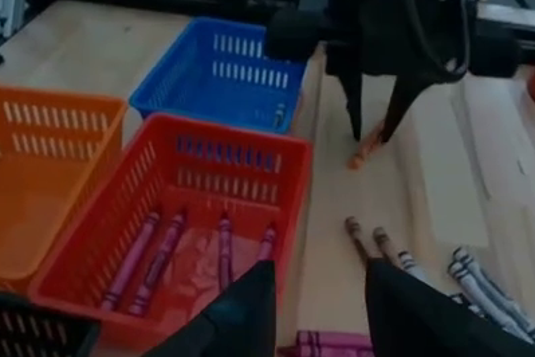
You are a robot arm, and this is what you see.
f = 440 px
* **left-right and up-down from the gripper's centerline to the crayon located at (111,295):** 10.8 centimeters to the left, then 8.2 centimeters down
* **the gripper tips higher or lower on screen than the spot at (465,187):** lower
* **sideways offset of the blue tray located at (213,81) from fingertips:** 7.7 centimeters to the left
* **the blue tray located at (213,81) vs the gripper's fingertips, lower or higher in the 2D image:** higher
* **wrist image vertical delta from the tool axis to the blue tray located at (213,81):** 1.8 centimeters up
